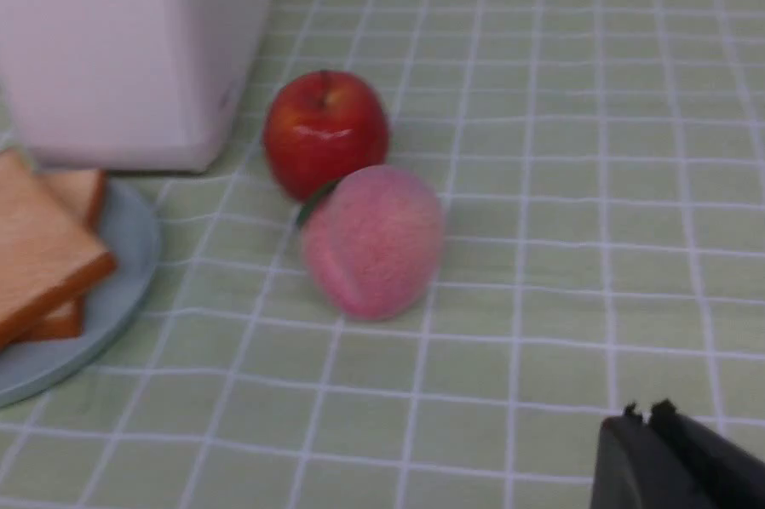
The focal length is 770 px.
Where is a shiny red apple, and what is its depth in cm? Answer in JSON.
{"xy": [324, 130], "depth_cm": 45.5}
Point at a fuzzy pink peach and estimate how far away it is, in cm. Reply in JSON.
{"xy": [374, 226], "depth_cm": 39.1}
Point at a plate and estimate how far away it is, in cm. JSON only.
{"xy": [30, 367], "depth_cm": 42.6}
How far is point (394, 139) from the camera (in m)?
0.551
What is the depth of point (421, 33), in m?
0.646
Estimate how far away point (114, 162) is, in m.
0.509
